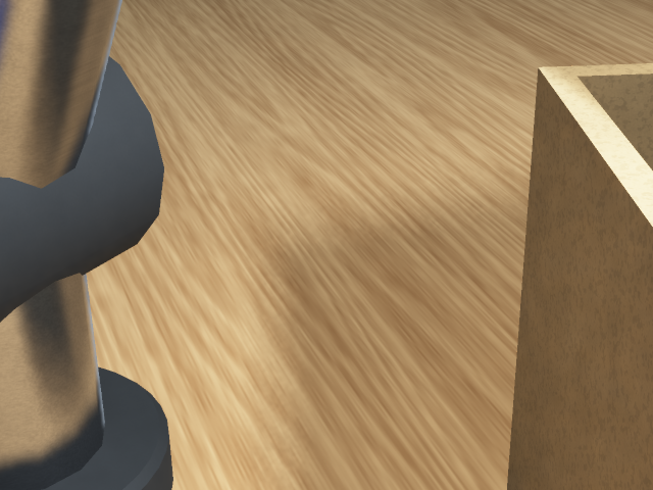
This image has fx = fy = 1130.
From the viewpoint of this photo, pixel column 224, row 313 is 0.702 m away.
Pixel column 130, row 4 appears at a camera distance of 1.349 m.
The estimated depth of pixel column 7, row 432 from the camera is 0.482 m.
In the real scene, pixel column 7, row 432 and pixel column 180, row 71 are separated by 0.688 m, point to point.
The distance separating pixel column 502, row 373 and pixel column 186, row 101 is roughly 0.509 m.
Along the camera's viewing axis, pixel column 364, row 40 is 1.207 m out.
